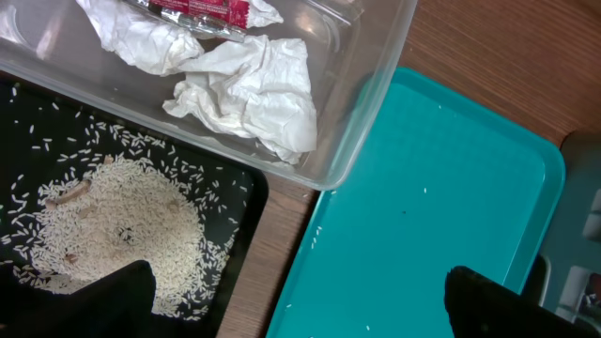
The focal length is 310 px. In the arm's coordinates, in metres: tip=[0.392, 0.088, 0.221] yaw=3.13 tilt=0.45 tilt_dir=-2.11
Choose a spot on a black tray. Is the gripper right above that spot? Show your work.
Black tray: at (28, 162)
Going straight down, the gripper lands at: (248, 187)
Error right in the picture ≈ -0.193 m
Error up in the picture ≈ 0.024 m
Picture right, in the arm's axes = (cos(yaw), sin(yaw)) = (cos(3.13), sin(3.13)) = (-1.000, 0.012)
Picture up, in the arm's axes = (-sin(yaw), cos(yaw)) = (-0.012, -1.000)
Move = error right × picture right + error up × picture up = -0.193 × (-1.000, 0.012) + 0.024 × (-0.012, -1.000) = (0.193, -0.026) m
Target = tip + move = (0.392, 0.088) + (0.193, -0.026) = (0.585, 0.062) m
Length of the move = √(0.193² + (-0.026)²) = 0.195 m
Lined up (within 0.02 m)? 0.195 ≥ 0.02, so no
